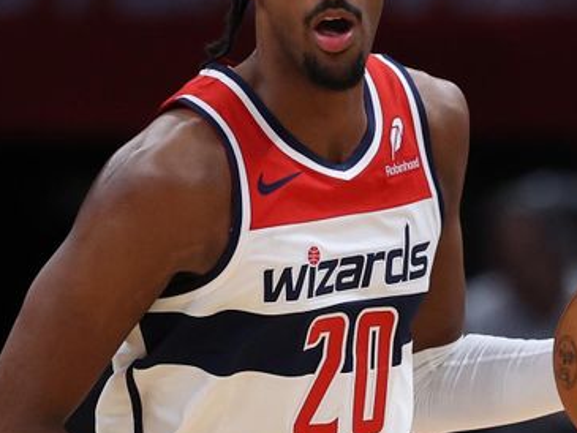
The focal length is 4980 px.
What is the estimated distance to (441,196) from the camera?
30.4ft

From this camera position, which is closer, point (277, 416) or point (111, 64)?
point (277, 416)

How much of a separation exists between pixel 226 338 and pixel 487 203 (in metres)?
16.9

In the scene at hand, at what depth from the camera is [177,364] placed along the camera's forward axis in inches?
341

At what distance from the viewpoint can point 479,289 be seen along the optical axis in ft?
71.4

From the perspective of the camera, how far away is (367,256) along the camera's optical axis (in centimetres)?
882

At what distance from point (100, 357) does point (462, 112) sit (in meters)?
1.40

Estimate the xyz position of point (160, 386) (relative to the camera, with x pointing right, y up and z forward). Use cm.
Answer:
(-23, -30, 876)

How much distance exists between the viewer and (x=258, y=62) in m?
9.02

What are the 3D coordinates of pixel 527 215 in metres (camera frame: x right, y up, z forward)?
(0.98, 0.00, 20.41)

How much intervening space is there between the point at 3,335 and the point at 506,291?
8.59 m

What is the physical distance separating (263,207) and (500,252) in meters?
12.3

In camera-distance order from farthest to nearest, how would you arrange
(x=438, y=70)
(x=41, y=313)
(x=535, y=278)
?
(x=438, y=70)
(x=535, y=278)
(x=41, y=313)

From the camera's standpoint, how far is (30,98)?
25.2 m

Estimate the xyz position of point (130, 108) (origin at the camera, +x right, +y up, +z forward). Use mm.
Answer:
(-790, 541, 24867)

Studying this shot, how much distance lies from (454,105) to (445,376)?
1.85 feet

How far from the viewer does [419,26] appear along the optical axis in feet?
78.8

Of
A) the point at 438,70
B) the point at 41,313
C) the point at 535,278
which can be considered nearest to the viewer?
the point at 41,313

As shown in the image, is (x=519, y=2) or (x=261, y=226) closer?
(x=261, y=226)

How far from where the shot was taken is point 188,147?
8.53 meters

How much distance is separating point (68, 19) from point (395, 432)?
1619 cm

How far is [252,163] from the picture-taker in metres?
8.65

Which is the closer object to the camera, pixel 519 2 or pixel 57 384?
pixel 57 384
